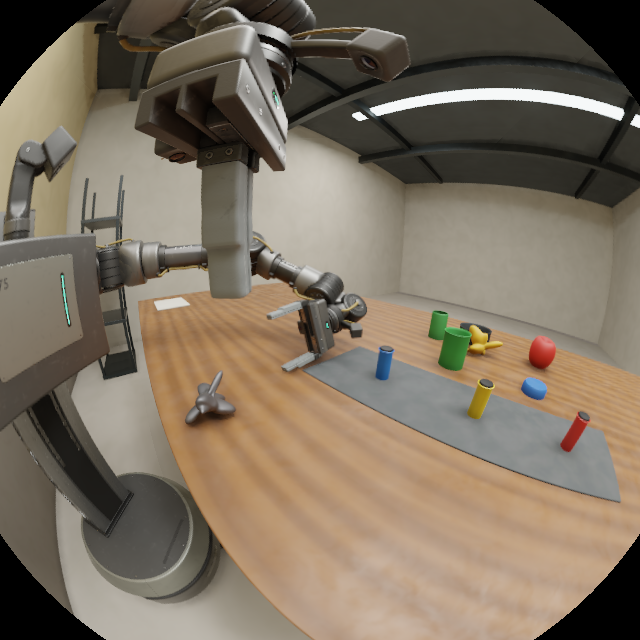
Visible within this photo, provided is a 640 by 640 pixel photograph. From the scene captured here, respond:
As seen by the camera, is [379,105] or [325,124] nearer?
[379,105]

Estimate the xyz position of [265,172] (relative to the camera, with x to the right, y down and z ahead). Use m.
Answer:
(-0.840, -2.273, 3.011)

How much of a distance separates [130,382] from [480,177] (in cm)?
741.4

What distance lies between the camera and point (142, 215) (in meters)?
2.015

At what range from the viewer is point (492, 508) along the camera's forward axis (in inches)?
5.78

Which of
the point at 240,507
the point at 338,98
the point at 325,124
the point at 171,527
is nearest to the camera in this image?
the point at 240,507

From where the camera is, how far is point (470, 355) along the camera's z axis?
0.558 meters

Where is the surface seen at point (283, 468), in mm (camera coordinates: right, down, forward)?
(-43, 176, 234)

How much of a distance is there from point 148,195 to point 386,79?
3170 mm

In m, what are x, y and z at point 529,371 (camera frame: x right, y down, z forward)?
(0.578, 0.142, 0.444)

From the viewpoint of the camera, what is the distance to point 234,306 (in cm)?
96.7

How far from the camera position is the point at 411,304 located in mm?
5174

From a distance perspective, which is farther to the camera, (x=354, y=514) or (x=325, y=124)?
(x=325, y=124)

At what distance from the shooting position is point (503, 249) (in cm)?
442.9

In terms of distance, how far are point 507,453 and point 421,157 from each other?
5.466 m

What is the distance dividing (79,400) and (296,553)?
7.334ft

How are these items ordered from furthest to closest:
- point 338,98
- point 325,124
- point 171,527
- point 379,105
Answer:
point 325,124 > point 379,105 > point 338,98 > point 171,527

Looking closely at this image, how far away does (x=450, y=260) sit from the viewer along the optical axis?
5.582 meters

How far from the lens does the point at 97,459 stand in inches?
14.94

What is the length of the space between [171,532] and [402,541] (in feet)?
2.518

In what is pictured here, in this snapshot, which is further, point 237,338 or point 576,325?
point 576,325

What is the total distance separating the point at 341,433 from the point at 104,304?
309.4 centimetres

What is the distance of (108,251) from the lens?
0.363 m
